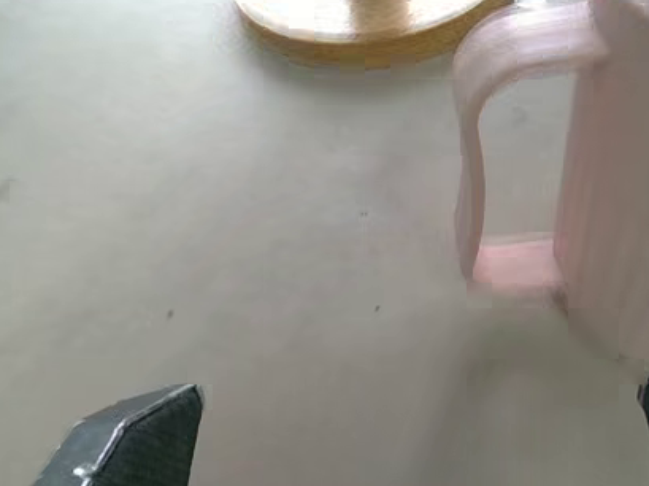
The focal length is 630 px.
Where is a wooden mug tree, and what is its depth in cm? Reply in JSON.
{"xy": [349, 8], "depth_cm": 24.7}
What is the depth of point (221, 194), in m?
0.221
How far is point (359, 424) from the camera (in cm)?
16.5
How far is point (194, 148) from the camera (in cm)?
23.6
